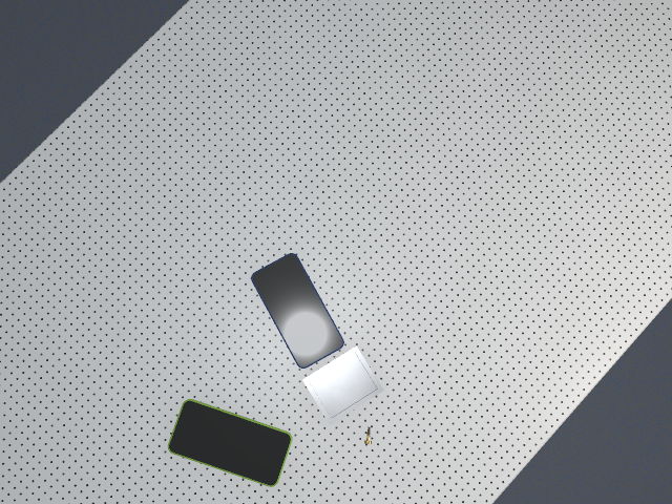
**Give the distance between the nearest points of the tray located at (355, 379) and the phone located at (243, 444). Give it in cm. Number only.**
4.9

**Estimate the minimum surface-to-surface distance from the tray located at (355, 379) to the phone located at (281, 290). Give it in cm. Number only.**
0.7

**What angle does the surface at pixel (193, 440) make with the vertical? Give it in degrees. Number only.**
90

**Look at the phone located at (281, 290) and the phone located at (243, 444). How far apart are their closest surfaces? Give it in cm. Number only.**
8.2

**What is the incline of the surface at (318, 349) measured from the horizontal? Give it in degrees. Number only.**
0

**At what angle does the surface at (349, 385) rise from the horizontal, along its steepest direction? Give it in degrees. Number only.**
0

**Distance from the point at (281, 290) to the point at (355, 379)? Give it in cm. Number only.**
15.1

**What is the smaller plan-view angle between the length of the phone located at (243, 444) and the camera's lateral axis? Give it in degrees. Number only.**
19

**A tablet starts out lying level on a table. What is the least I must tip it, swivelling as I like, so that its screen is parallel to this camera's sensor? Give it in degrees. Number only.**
8

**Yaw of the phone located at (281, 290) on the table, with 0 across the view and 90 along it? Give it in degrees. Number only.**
61

